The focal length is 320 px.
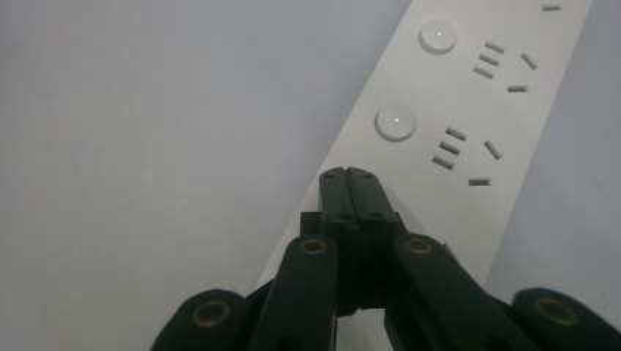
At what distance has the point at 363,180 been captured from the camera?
0.295 feet

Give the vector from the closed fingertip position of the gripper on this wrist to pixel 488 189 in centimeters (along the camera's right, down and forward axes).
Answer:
(5.5, -0.1, 0.2)

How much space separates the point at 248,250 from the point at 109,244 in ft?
0.204

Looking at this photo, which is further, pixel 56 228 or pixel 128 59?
pixel 128 59

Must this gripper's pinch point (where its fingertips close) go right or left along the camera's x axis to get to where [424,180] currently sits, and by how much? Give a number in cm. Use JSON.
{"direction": "right", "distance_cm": 3.2}

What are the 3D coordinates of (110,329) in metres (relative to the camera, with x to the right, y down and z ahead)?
(-0.083, 0.064, 0.131)

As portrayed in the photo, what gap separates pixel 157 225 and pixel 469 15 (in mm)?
164

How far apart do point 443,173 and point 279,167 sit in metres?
0.072

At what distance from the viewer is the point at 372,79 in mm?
127

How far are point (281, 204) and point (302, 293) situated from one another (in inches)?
3.54

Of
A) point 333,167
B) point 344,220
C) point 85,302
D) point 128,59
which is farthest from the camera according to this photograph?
point 128,59

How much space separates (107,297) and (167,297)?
26 mm

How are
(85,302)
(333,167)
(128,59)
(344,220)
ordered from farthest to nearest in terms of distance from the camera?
(128,59)
(85,302)
(333,167)
(344,220)

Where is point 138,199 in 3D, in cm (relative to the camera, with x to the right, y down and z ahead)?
(-7.9, 1.1, 14.6)

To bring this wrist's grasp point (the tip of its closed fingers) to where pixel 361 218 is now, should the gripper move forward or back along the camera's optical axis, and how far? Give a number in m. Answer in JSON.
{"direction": "back", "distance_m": 0.040}

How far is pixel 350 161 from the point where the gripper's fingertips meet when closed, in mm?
14

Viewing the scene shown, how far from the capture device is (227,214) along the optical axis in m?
0.144

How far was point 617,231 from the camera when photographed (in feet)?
0.466

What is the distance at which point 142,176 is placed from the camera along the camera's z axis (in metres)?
0.149

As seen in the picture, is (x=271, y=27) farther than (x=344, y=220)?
Yes

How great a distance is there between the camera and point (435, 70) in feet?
0.418

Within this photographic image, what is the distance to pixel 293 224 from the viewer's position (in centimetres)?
9.4

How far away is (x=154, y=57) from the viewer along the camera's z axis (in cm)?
16.6

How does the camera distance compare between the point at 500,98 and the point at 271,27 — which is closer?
the point at 500,98

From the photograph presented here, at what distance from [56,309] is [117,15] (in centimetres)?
15.0

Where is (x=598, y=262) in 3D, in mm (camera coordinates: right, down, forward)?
(126, 38, 139)

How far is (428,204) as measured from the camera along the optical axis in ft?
0.371
